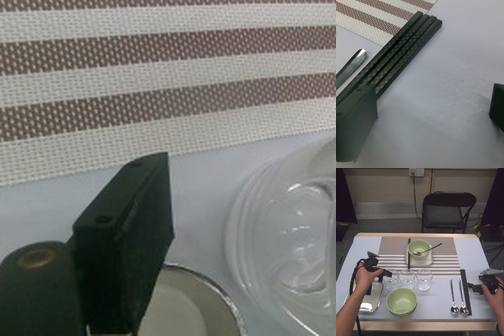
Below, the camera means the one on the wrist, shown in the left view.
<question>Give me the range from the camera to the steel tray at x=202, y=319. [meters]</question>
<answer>0.134</answer>
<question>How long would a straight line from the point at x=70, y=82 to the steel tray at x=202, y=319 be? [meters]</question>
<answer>0.096</answer>
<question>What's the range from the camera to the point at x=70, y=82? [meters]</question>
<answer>0.146</answer>
